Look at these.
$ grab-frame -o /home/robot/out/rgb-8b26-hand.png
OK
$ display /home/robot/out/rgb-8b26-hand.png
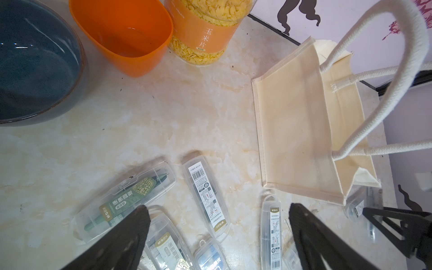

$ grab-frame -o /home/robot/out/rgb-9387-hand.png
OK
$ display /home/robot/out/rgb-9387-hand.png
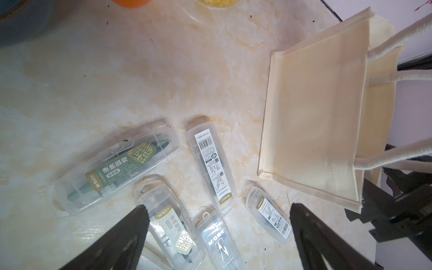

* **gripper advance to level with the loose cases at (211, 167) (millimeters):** 114
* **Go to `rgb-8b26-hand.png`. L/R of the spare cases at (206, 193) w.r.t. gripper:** left
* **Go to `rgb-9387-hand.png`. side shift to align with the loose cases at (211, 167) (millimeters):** 9 to the left
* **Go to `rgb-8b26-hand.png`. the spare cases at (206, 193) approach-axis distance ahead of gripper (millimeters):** 120
